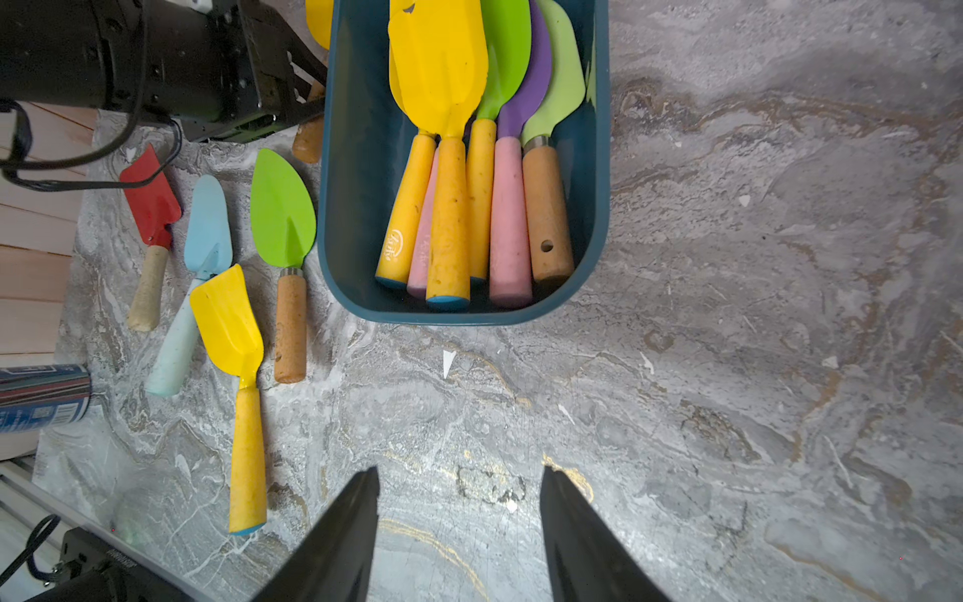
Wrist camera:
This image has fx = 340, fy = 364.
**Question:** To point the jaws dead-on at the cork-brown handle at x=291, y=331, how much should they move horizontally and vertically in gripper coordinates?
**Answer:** left by 13.3 cm, down by 5.0 cm

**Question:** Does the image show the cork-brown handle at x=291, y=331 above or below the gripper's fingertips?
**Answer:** above

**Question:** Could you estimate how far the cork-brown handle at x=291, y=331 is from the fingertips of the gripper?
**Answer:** 21.2 cm

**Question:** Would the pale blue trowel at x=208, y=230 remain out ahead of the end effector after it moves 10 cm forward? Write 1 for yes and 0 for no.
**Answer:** 1

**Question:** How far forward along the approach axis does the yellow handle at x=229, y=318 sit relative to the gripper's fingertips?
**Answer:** 19.5 cm

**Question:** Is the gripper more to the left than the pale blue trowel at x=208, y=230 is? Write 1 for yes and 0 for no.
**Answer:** 0

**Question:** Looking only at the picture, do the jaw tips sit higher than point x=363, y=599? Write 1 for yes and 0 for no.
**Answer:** 1

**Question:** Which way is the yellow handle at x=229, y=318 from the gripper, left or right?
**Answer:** left

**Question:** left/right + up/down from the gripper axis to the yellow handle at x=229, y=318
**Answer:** left by 20.8 cm, down by 6.2 cm

